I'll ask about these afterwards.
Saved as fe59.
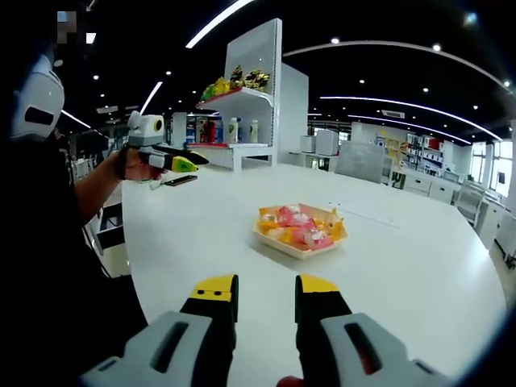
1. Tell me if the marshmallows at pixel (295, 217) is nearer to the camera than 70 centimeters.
yes
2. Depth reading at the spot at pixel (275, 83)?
Close to 106.3 centimeters.
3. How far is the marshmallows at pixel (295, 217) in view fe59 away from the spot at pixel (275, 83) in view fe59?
Straight line: 111.6 centimeters.
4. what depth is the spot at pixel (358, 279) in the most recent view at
About 23.1 centimeters from the camera.
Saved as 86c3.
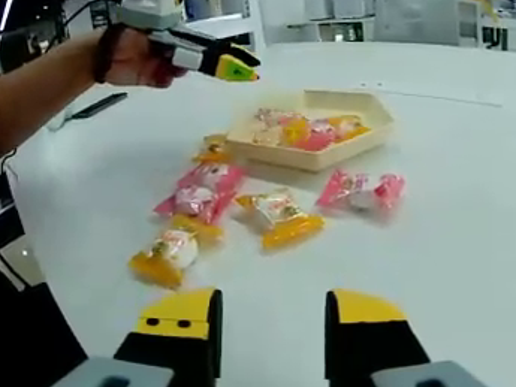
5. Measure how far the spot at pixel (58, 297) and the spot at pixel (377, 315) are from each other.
The distance is about 24.6 centimeters.
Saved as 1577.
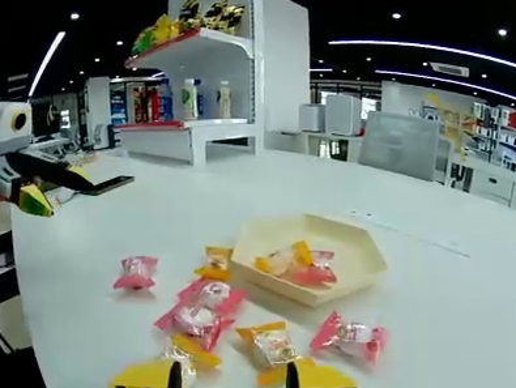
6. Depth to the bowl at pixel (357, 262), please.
It's about 36.5 centimeters away.
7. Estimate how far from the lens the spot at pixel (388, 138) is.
I'd estimate 142.6 centimeters.
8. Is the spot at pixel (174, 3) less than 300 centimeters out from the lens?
yes
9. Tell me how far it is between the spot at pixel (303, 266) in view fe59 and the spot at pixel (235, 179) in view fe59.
I'd say 63.6 centimeters.
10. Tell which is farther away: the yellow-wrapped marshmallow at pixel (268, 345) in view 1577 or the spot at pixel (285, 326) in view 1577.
The spot at pixel (285, 326) in view 1577, it's more distant.
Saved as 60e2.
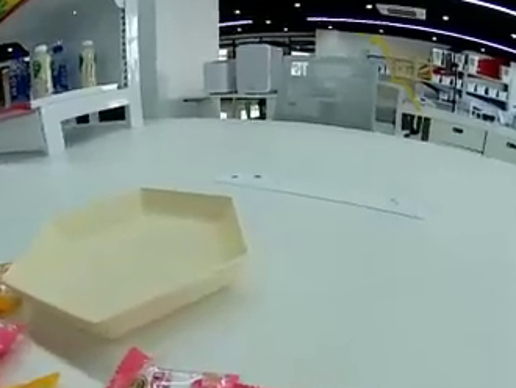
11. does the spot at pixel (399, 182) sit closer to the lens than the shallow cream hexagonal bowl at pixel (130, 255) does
no
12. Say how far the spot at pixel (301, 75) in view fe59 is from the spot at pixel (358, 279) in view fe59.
Somewhere around 394.6 centimeters.
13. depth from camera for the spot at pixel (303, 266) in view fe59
27.7 centimeters, roughly.
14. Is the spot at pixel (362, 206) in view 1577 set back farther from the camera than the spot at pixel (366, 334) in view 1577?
yes
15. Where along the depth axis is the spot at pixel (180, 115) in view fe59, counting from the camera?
Maybe 578.7 centimeters.
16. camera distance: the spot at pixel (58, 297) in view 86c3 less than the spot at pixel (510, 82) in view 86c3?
yes
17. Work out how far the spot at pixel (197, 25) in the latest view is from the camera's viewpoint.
300.9 centimeters from the camera.
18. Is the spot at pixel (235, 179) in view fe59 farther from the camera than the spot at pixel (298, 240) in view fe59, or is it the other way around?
the spot at pixel (235, 179) in view fe59
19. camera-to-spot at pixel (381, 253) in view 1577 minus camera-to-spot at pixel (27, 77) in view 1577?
-396.8 centimeters, approximately.
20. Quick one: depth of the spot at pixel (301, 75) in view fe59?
Roughly 300.5 centimeters from the viewpoint.
